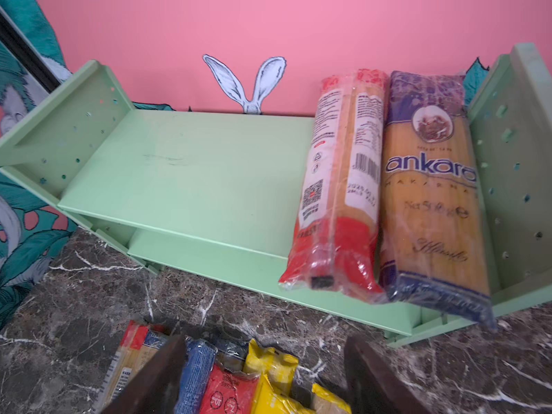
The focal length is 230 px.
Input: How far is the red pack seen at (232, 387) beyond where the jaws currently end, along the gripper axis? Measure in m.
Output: 0.147 m more.
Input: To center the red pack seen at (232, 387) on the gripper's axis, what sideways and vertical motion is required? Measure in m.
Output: Jog 0.044 m left and 0.297 m down.
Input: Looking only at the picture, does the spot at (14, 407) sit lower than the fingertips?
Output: Yes.
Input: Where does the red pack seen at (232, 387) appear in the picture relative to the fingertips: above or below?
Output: In the picture, the red pack seen at (232, 387) is below the fingertips.
